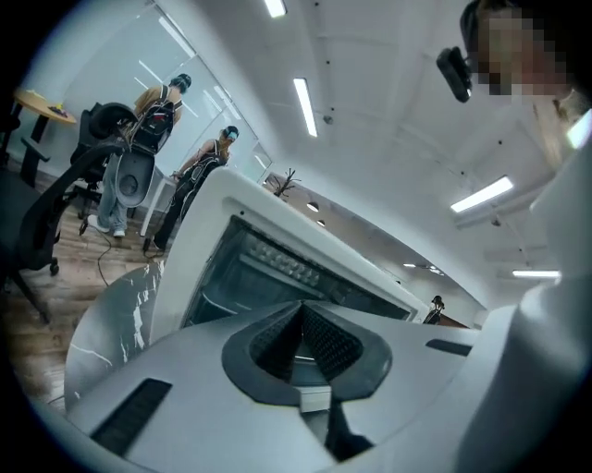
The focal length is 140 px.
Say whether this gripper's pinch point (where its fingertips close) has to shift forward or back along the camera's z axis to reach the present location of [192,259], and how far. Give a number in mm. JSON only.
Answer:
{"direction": "back", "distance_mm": 21}

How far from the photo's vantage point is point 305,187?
3.682 m

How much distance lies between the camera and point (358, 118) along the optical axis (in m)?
2.254

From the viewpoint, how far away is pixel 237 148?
2551 millimetres

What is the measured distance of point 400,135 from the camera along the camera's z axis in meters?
2.043

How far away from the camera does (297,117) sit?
2.545m

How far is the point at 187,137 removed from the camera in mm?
1633

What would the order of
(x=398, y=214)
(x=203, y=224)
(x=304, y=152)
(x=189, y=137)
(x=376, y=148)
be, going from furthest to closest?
(x=304, y=152)
(x=398, y=214)
(x=376, y=148)
(x=189, y=137)
(x=203, y=224)

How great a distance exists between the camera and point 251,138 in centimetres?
266.5

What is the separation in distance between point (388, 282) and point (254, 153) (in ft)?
12.110

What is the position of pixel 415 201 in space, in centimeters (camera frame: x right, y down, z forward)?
(291.4, -82.5, 283.7)

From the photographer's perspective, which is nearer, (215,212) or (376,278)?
(215,212)

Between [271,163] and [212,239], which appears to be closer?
[212,239]

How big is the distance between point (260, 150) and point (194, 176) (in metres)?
2.492

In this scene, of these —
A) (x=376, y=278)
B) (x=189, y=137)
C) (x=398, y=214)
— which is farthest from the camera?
(x=398, y=214)

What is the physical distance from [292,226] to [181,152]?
9.299 ft

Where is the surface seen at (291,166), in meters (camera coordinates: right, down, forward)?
(-0.189, -1.969, 3.793)

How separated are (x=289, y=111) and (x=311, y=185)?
1.861 metres

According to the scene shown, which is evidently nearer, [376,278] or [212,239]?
[212,239]

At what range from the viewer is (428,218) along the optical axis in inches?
111.65

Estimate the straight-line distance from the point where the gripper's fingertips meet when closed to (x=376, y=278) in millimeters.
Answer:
78

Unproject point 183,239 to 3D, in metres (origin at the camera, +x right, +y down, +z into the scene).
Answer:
(-0.082, 0.003, 0.084)

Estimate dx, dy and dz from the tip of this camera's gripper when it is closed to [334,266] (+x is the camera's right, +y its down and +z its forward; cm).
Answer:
(2.4, -2.5, 1.2)

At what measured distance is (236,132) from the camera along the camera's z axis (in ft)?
4.281

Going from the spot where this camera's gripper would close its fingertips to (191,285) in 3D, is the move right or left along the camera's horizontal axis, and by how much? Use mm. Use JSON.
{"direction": "left", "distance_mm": 92}

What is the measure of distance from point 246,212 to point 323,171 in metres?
4.019

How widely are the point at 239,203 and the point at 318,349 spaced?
0.380 feet
